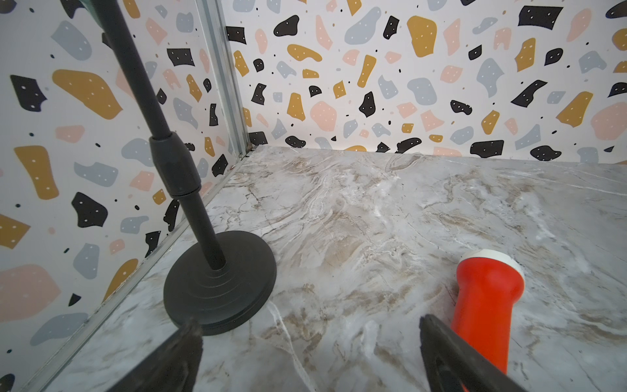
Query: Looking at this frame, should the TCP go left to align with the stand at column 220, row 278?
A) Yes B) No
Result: A
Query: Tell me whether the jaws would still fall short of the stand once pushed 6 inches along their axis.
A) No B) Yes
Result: A
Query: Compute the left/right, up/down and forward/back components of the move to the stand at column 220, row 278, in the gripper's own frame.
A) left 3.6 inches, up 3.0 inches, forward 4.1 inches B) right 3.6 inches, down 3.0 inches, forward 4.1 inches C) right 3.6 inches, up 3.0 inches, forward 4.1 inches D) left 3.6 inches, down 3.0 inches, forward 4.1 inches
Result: D
